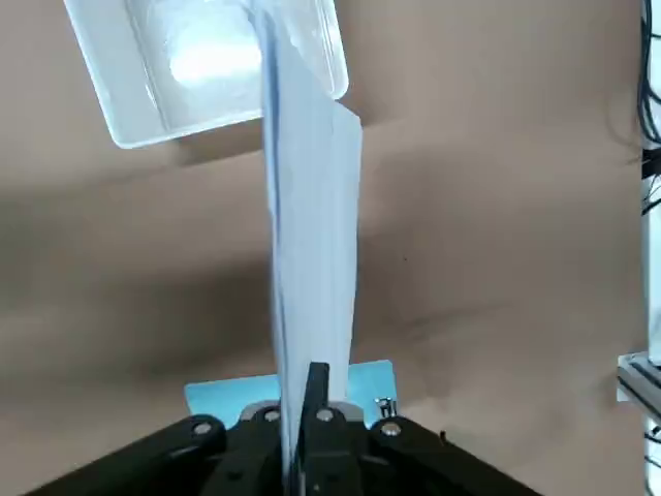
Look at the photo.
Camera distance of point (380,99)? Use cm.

Approx. 46.9 centimeters.

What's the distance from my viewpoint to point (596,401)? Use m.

Approx. 0.567 meters.

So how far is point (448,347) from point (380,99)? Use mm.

Approx. 339 millimeters.

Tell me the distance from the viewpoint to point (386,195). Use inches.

Approx. 19.7 inches.

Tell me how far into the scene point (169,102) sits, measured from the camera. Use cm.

Approx. 47.9 centimeters.

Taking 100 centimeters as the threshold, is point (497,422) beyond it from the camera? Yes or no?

No.

